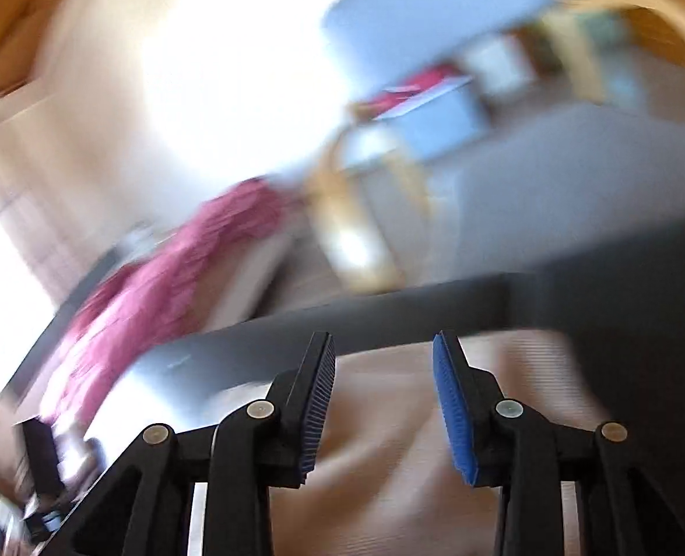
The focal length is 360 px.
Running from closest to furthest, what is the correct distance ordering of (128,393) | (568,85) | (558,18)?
(558,18)
(128,393)
(568,85)

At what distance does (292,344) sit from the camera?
1.077 feet

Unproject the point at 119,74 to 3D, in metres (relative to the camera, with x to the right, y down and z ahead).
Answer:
(-1.964, -1.654, 2.244)

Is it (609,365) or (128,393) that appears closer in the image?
(609,365)

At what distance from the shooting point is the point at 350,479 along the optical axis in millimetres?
154

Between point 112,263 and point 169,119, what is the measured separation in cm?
131.6

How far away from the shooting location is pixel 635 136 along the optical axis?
30.9cm

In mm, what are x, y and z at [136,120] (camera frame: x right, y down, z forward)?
(-1840, -1303, 2522)

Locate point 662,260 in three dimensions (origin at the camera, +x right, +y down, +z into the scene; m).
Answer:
(0.172, -0.005, 0.136)

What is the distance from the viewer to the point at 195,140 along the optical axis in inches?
101.32

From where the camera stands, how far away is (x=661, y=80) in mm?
975

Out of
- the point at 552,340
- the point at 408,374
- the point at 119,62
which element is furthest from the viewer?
the point at 119,62

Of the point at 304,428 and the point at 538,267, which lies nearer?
the point at 304,428

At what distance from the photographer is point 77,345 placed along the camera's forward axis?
1.571 metres

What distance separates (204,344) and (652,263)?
51.1 cm

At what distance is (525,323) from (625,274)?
65 mm

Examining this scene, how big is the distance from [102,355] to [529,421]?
4.484 ft

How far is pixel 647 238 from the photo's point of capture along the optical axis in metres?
0.151

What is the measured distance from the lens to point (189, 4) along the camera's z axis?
1821 mm

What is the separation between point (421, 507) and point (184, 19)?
113.82 inches

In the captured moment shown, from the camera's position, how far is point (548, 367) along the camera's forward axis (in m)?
0.144

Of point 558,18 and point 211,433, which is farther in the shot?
point 558,18

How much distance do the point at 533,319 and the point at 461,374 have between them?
114 millimetres
